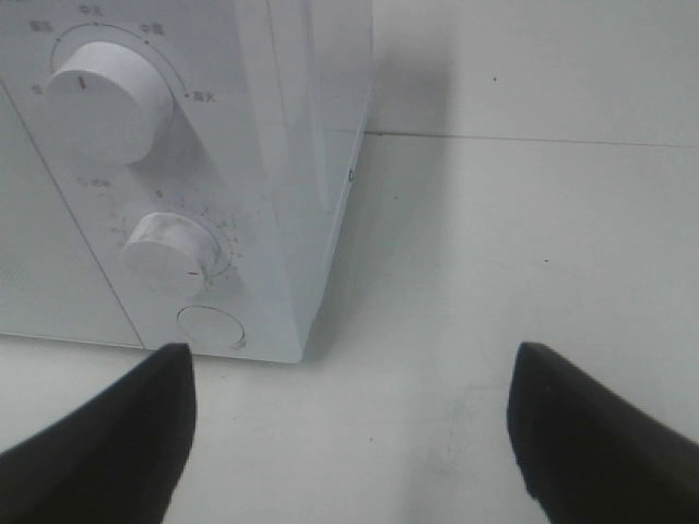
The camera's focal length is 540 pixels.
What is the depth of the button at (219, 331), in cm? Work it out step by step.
Actual size ≈ 3.8 cm
Edge pixels: (178, 313), (244, 342)
Size in the image = sqrt((244 - 178)^2 + (342 - 313)^2) = 72 px
Distance from the camera = focal length * actual size / size in the image = 540 * 3.8 / 72 = 28.5 cm
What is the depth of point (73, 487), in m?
0.069
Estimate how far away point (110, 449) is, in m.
0.081
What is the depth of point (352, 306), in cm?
35.3
